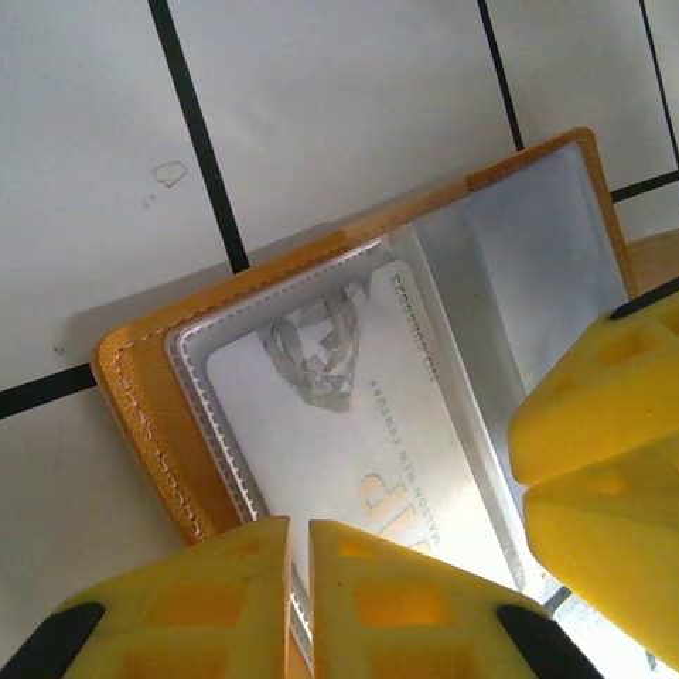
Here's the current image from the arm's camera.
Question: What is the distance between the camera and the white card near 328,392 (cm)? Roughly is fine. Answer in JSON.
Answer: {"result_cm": 11}

